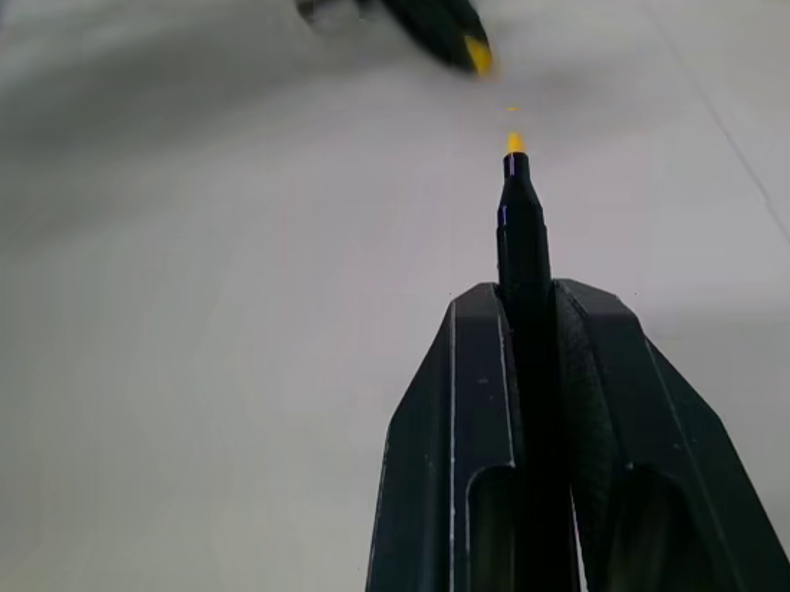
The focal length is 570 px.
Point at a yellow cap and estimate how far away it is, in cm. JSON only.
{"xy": [481, 56], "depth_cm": 31.1}
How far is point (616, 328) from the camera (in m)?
0.07
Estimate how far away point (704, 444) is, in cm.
6.1
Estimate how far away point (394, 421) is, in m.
0.07
